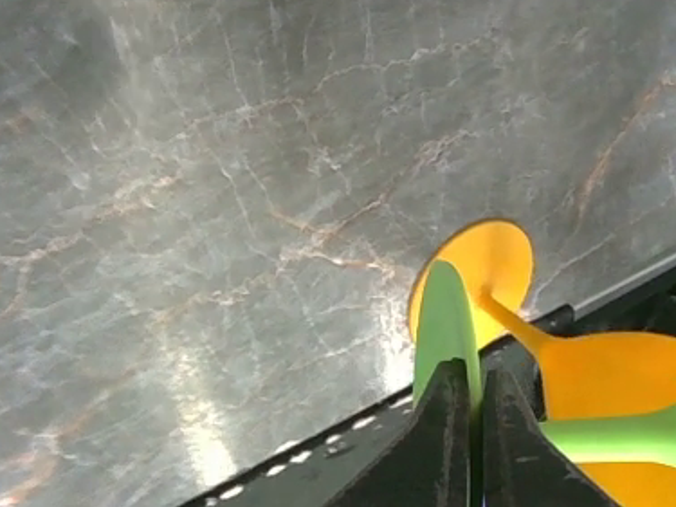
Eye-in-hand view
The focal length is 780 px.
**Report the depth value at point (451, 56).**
30 cm

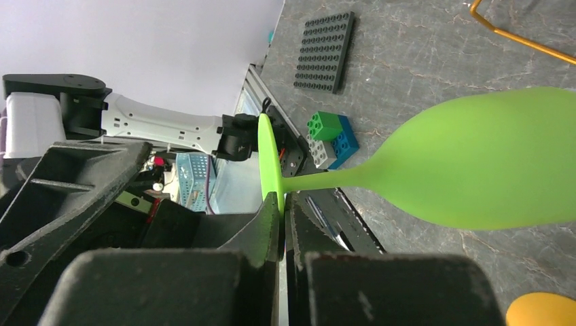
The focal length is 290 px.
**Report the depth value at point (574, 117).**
14 cm

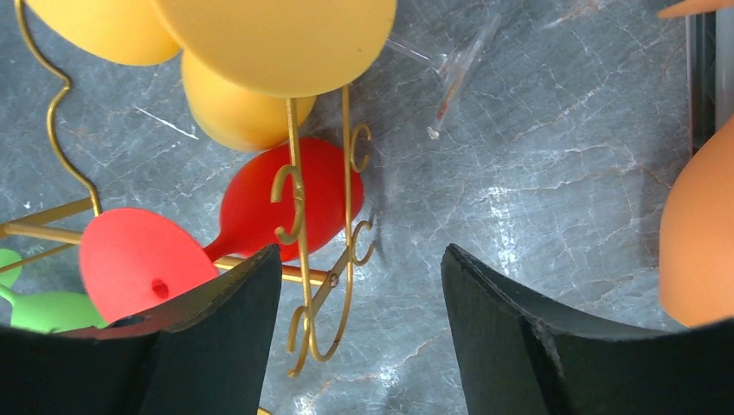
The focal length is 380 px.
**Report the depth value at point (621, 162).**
24 cm

